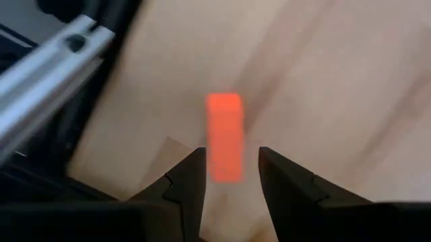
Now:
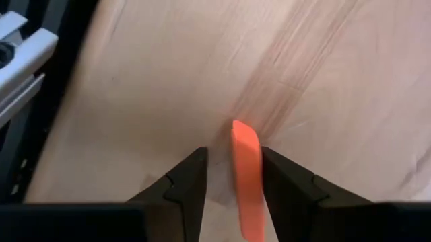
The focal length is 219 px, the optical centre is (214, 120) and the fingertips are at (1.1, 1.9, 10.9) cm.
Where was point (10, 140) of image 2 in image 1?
[71, 108]
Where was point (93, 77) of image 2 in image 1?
[131, 64]
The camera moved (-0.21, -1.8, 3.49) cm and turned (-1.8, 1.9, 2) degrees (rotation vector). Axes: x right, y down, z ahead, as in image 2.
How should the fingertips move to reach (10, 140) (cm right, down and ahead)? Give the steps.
Match in image 1: (71, 108)
Lens distortion: small
Without the rotation = (71, 108) rotated by (1.8, -1.9, -2) degrees = (60, 106)
Parallax in x = 60 - 10 = 50 px
Pixels from centre = 60 - 214 = -154 px
Depth = (focal length * move right - pixels from centre * move ahead) / parallax = (219 * (-0.21) - (-154) * 3.49) / 50 = (-45.99 - (-537.46)) / 50 = 491.47 / 50 = 9.8 cm
Right of the camera = (x - centre x) * depth / focal length = (10 - 214) * 9.8 / 219 = -9.1 cm
Down from the camera = (y - centre y) * depth / focal length = (140 - 120) * 9.8 / 219 = 0.9 cm
From the fingertips = (right, down, depth) - fingertips = (-9.1, 0.9, 9.8) - (1.1, 1.9, 10.9) = (-10.2, -1.0, -1.1) cm
Between the fingers? no
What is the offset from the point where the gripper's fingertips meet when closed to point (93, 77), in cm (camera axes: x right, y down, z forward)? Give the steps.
Match in image 1: (131, 64)
Lens distortion: small
Without the rotation = (131, 64) rotated by (1.8, -1.9, -2) degrees = (120, 59)
Parallax in x = 120 - 93 = 27 px
Pixels from centre = 120 - 214 = -94 px
Depth = (focal length * move right - pixels from centre * move ahead) / parallax = (219 * (-0.21) - (-94) * 3.49) / 27 = (-45.99 - (-328.06)) / 27 = 282.07 / 27 = 10.4 cm
Right of the camera = (x - centre x) * depth / focal length = (93 - 214) * 10.4 / 219 = -5.7 cm
Down from the camera = (y - centre y) * depth / focal length = (77 - 120) * 10.4 / 219 = -2.0 cm
From the fingertips = (right, down, depth) - fingertips = (-5.7, -2.0, 10.4) - (1.1, 1.9, 10.9) = (-6.8, -3.9, -0.5) cm
Between the fingers? no
